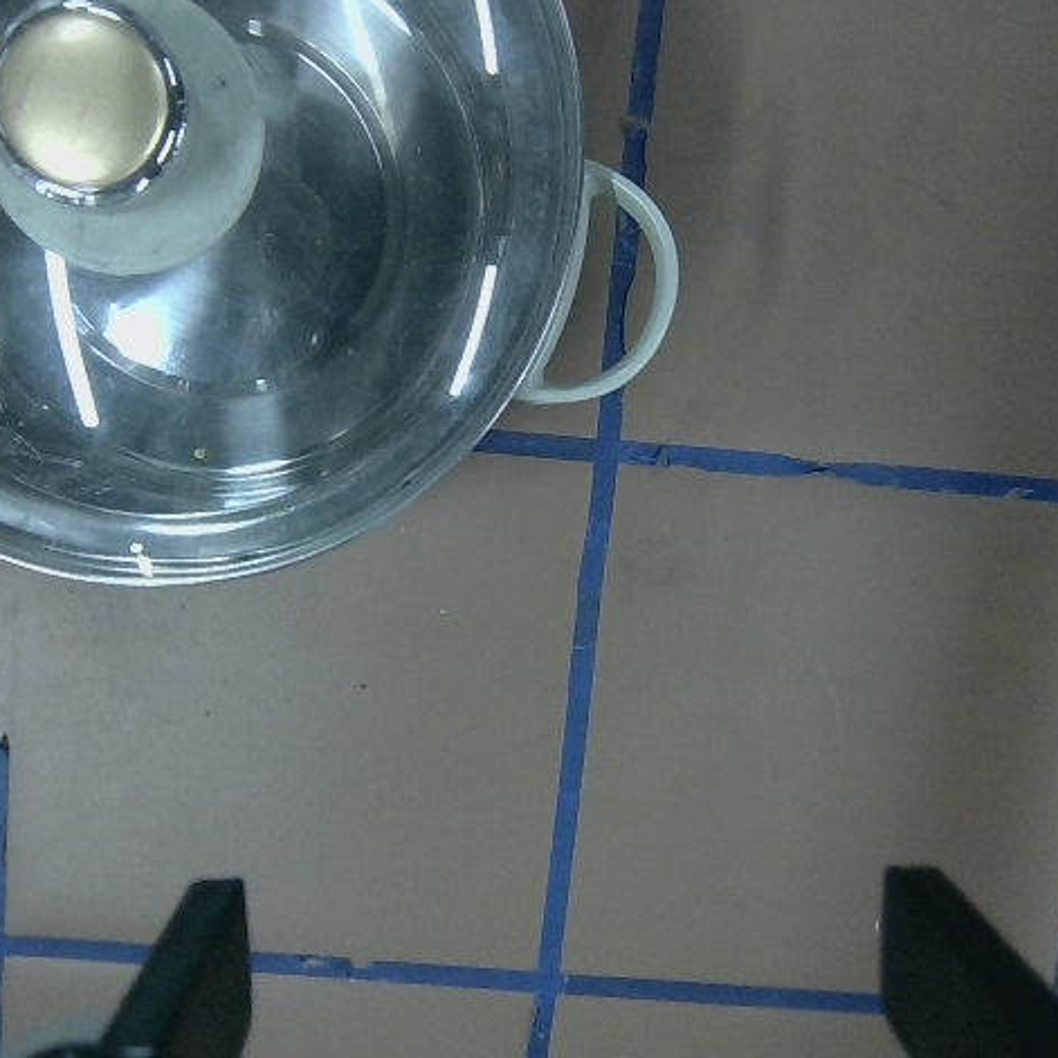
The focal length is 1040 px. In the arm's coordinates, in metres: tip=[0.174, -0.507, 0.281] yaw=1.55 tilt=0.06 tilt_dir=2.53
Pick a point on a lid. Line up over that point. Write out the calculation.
Lid: at (153, 221)
Going straight down, the gripper lands at: (490, 612)
Offset right in the image ~ -0.083 m
Offset up in the image ~ 0.123 m
Image right, in the arm's axes = (cos(yaw), sin(yaw)) = (cos(1.55), sin(1.55)) = (0.021, 1.000)
Image up, in the arm's axes = (-sin(yaw), cos(yaw)) = (-1.000, 0.021)
Move = offset right * image right + offset up * image up = -0.083 * (0.021, 1.000) + 0.123 * (-1.000, 0.021) = (-0.125, -0.080) m
New position = tip + move = (0.174, -0.507) + (-0.125, -0.080) = (0.049, -0.587) m
Distance to move = sqrt((-0.125)**2 + (-0.080)**2) = 0.148 m
Already lined up (within 0.02 m)? 0.148 >= 0.02, so no
